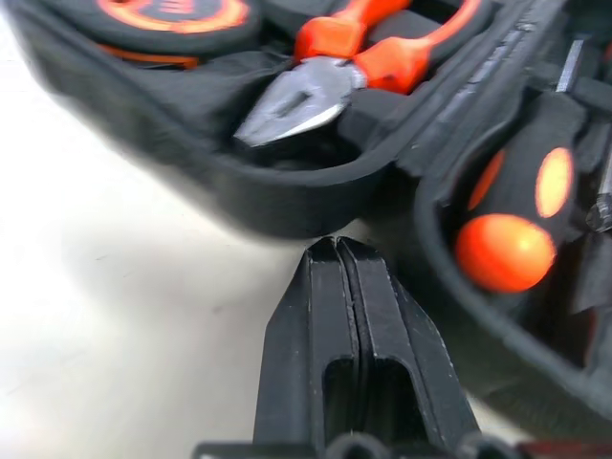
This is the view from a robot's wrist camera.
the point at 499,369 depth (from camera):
7.1cm
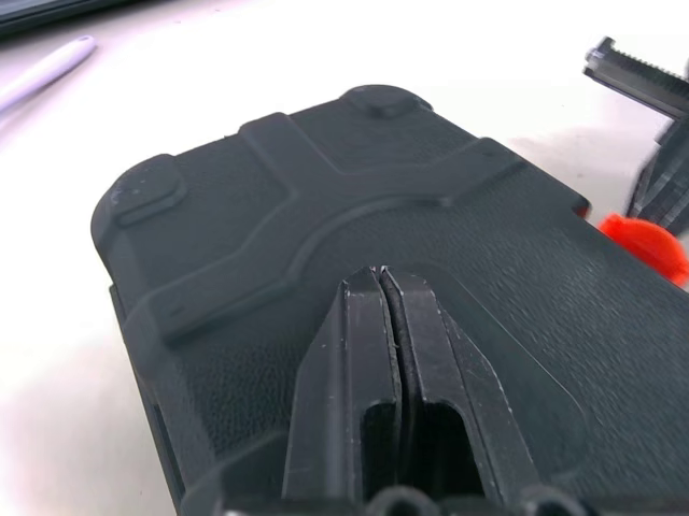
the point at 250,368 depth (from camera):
9.9cm
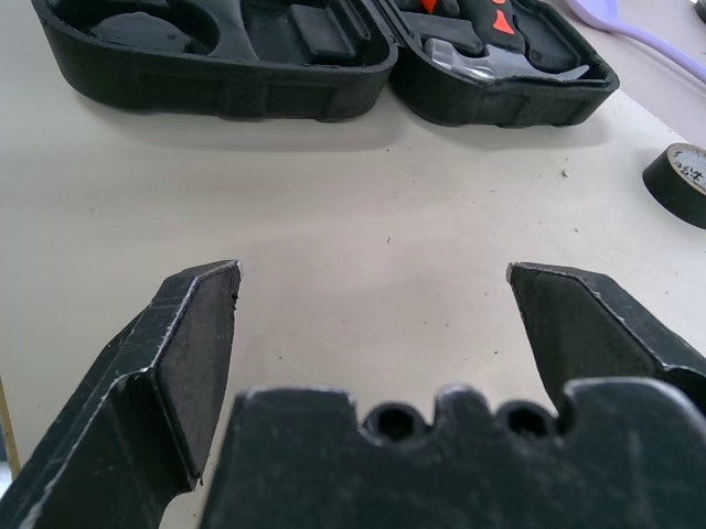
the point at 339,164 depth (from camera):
17.7cm
